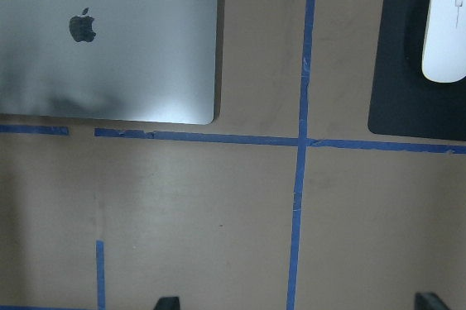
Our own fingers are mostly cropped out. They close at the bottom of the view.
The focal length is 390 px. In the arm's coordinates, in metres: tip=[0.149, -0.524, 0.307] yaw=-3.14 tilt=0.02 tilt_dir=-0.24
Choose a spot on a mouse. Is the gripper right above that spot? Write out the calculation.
Mouse: pixel (453, 29)
Where the gripper would land: (282, 185)
Gap right in the image ≈ 0.186 m
Gap up in the image ≈ 0.173 m
Image right, in the arm's axes = (cos(yaw), sin(yaw)) = (cos(-3.14), sin(-3.14)) = (-1.000, -0.002)
Image up, in the arm's axes = (-sin(yaw), cos(yaw)) = (0.002, -1.000)
Move = gap right * image right + gap up * image up = 0.186 * (-1.000, -0.002) + 0.173 * (0.002, -1.000) = (-0.186, -0.173) m
Target = tip + move = (0.149, -0.524) + (-0.186, -0.173) = (-0.037, -0.697) m
Length of the move = sqrt((-0.186)^2 + (-0.173)^2) = 0.254 m
Lined up (within 0.02 m)? 0.254 >= 0.02, so no
